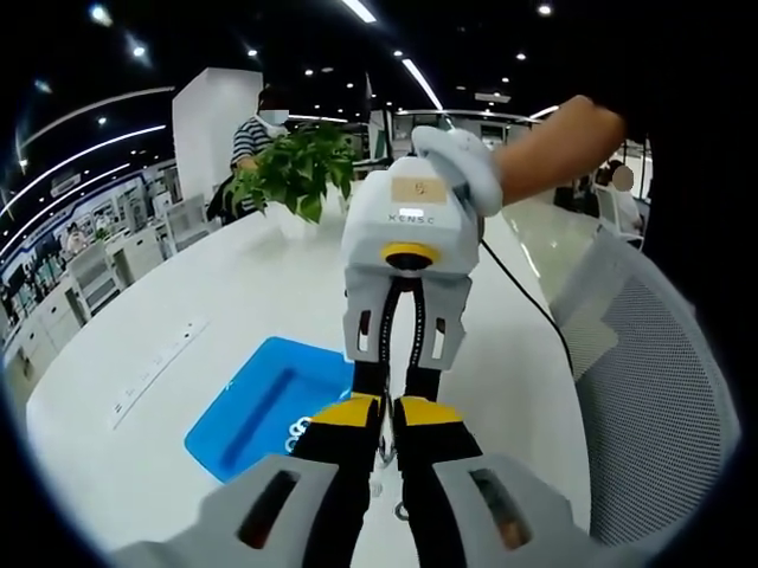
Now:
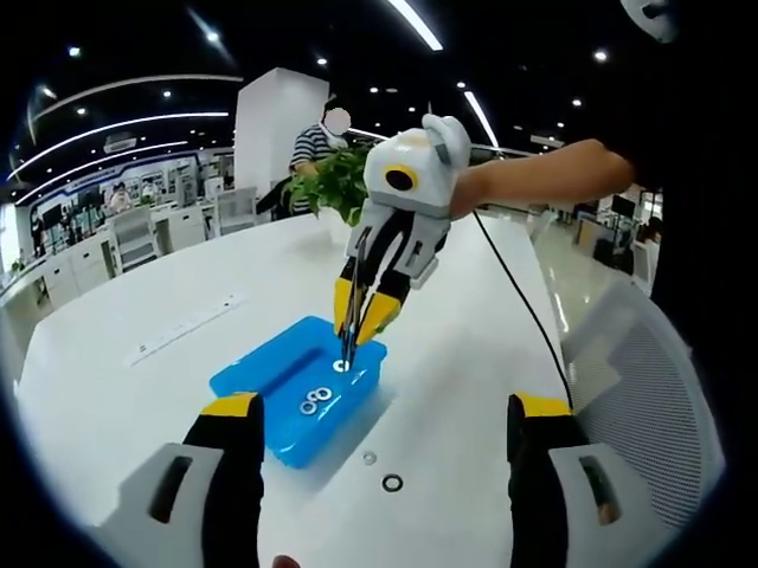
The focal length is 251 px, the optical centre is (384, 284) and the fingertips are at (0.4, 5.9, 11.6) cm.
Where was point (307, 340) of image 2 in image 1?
[276, 364]
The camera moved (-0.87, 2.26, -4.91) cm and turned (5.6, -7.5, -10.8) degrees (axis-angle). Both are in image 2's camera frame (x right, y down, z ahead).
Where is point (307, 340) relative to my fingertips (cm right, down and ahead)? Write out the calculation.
Same point in image 1: (276, 364)
Lens distortion: too large to triangulate
Depth by eye: about 31.8 cm
Right of the camera: about -10.3 cm
Down from the camera: about 7.4 cm
Offset = (right, down, depth) - fingertips = (-10.3, 7.4, 31.8) - (0.4, 5.9, 11.6) = (-10.7, 1.5, 20.2) cm
Between the fingers? no
